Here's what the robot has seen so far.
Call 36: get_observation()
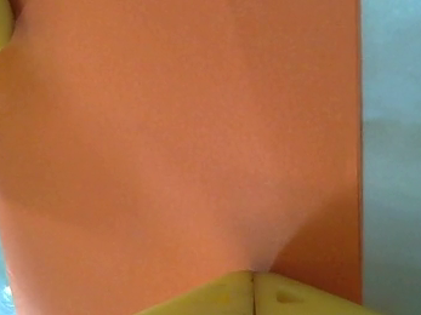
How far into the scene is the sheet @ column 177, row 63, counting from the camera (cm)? 8.5 cm
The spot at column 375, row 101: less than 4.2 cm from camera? no
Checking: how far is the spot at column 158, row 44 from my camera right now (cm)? 8.6 cm
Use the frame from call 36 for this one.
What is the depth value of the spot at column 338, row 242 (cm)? 8.1 cm
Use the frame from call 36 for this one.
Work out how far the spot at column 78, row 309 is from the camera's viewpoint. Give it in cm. 13.4 cm
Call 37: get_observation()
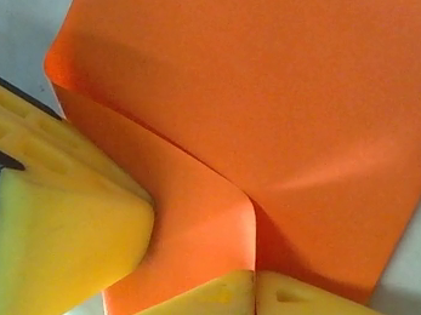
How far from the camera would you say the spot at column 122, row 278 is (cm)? 10.8 cm
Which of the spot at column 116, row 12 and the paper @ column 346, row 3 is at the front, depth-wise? the paper @ column 346, row 3
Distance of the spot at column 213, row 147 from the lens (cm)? 10.2 cm
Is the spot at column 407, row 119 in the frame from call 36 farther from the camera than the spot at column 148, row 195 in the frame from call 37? no
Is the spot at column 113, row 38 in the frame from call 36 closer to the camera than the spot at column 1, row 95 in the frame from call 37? yes
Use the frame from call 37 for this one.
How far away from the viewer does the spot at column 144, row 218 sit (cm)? 10.7 cm
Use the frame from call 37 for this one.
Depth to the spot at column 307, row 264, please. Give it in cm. 9.1 cm
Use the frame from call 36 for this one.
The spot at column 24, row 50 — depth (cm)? 10.7 cm
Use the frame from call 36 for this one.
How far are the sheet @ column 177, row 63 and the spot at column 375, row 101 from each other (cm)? 3.6 cm
